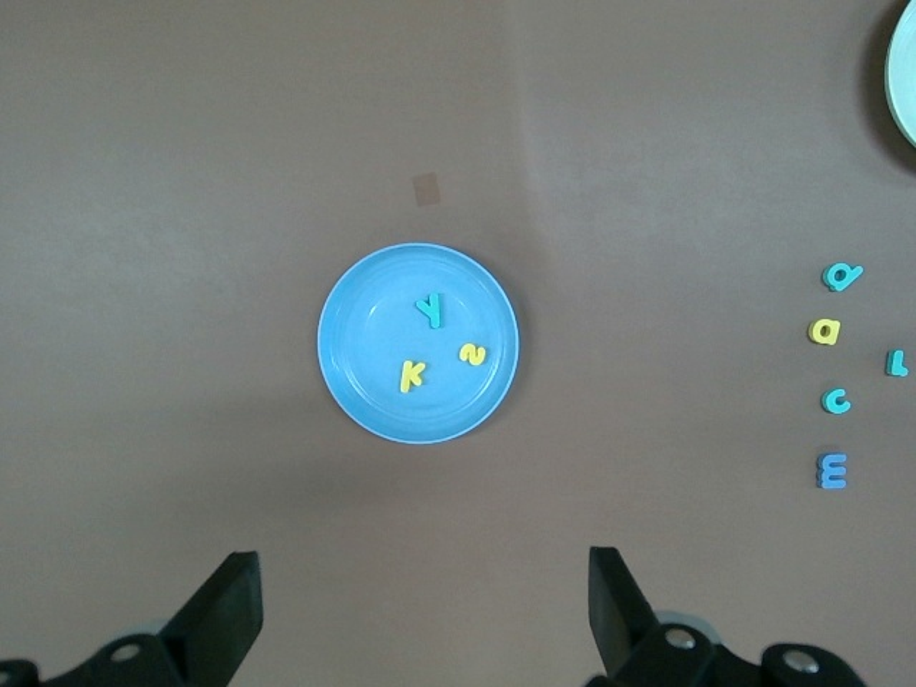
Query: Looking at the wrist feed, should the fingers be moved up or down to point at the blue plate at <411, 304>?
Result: Up
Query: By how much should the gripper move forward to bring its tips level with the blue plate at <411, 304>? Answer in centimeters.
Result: 40.1 cm
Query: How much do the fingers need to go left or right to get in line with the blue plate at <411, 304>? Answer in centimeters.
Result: 4.2 cm left
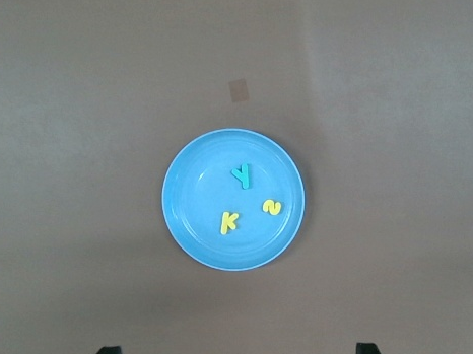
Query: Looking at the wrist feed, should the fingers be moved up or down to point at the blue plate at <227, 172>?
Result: Up
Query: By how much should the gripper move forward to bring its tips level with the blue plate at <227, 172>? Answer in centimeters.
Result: 40.2 cm
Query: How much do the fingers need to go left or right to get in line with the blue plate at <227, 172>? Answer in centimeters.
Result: 4.5 cm left
